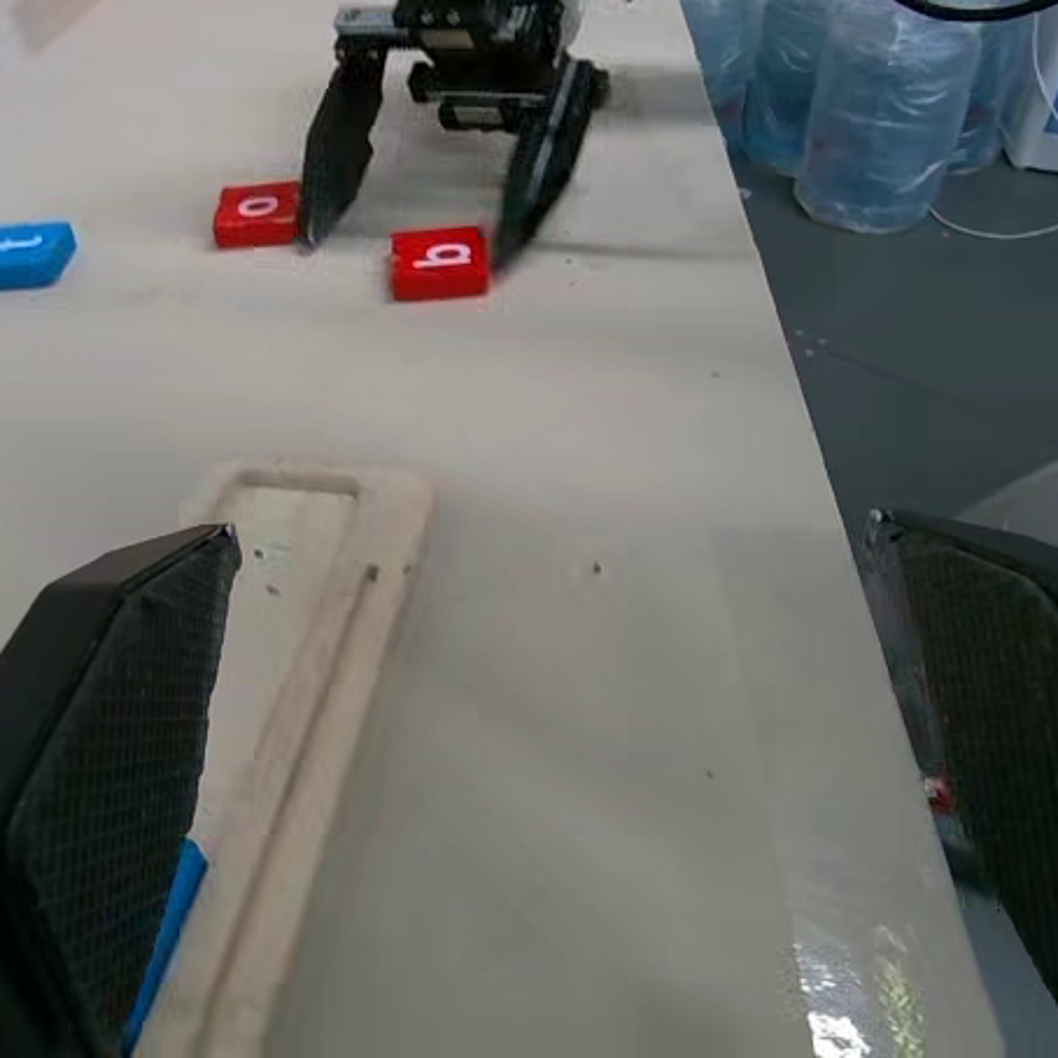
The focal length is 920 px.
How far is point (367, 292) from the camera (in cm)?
30.1
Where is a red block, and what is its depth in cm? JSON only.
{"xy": [434, 264], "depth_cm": 29.0}
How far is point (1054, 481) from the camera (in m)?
0.418
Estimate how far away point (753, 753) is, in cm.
17.3
